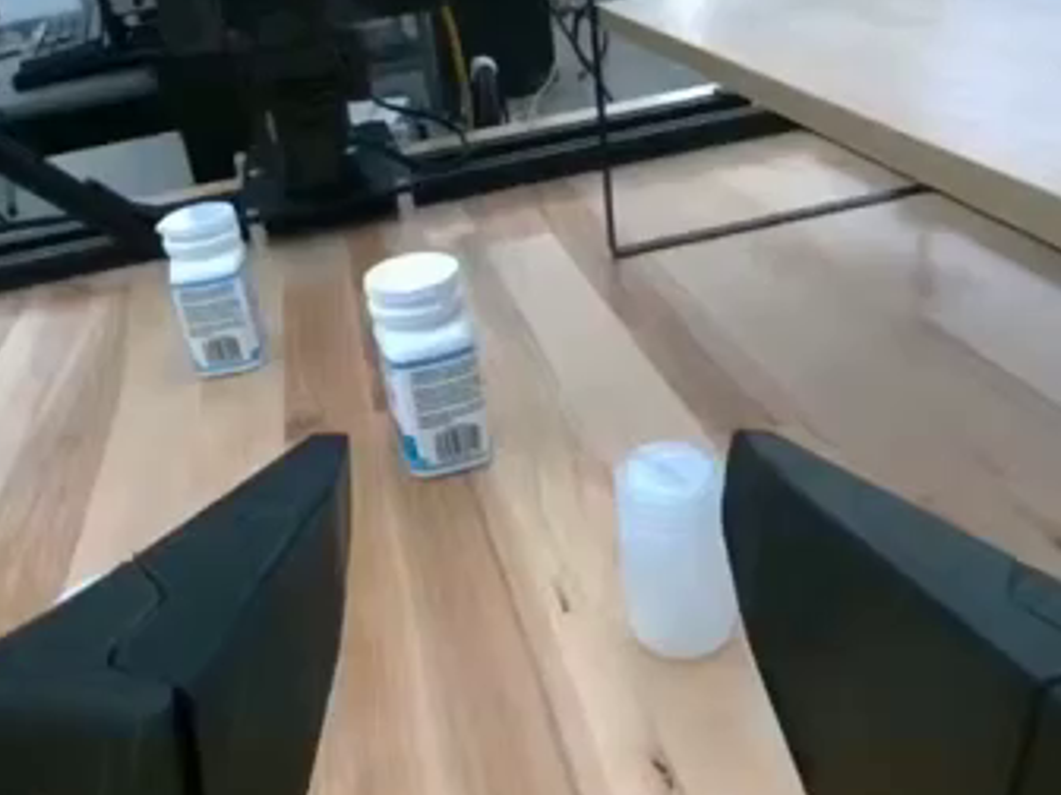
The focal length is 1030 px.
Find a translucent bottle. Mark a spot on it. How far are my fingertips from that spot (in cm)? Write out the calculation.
Where the fingertips would meet: at (544, 475), depth ≈ 10.9 cm
Translucent bottle: at (677, 553), depth ≈ 30.5 cm
Forward = object depth − fingertip depth = 30.5 − 10.9 = 19.6 cm
Right of the fingertips ≈ 5.8 cm
Down from the fingertips ≈ 5.7 cm
Distance = √(forward² + right² + down²) = √(19.6² + 5.8² + 5.7²) = 21.2 cm
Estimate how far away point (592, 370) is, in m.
0.494
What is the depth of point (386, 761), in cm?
30.0
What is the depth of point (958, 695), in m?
0.065
